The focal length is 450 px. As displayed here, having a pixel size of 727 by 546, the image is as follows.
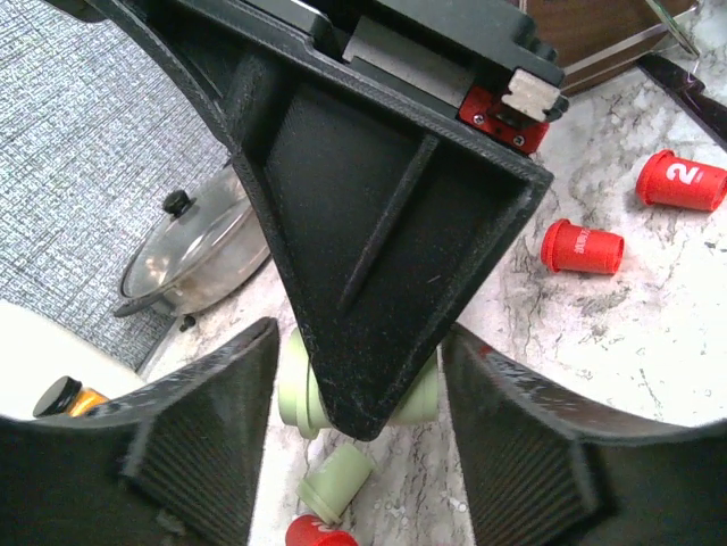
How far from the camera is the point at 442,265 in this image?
0.104 m

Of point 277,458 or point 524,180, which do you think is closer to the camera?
point 524,180

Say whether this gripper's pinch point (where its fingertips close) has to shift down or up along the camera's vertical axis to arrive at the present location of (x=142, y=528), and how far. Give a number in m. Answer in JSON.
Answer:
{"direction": "down", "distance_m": 0.020}

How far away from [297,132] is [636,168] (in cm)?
32.4

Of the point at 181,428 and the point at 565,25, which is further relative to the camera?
the point at 565,25

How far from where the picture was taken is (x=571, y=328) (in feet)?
0.904

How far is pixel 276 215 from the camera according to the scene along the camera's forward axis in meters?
0.105

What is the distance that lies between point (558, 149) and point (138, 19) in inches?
15.22

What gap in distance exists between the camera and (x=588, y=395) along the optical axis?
242 mm

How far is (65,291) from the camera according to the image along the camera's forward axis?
1.953ft

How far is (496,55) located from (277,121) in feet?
0.156

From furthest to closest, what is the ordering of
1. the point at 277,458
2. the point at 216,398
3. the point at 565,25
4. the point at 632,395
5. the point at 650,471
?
the point at 565,25 → the point at 277,458 → the point at 632,395 → the point at 216,398 → the point at 650,471

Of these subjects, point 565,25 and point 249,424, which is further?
point 565,25

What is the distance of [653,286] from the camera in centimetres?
26.3

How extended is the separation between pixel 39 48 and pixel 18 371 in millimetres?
465

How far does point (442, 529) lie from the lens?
23.8 cm

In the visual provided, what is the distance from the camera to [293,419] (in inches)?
4.88

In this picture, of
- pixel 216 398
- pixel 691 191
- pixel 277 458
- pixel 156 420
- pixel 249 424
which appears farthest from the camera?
pixel 277 458

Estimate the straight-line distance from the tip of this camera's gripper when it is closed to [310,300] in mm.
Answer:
41

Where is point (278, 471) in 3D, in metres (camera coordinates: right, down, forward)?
(-0.063, 0.147, 0.331)

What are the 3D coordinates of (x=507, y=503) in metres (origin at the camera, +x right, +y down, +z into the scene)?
(0.025, 0.040, 0.078)

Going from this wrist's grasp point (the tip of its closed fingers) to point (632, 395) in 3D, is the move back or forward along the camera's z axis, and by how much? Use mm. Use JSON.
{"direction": "forward", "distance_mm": 80}

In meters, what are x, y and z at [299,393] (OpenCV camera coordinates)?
(-0.018, 0.033, 0.123)

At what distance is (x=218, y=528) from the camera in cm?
9.1

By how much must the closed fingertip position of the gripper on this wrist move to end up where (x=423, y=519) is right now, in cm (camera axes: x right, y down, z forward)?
(4.0, 11.9, 9.8)

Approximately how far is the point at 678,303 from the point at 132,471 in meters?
0.283

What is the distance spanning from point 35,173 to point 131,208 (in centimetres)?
12.9
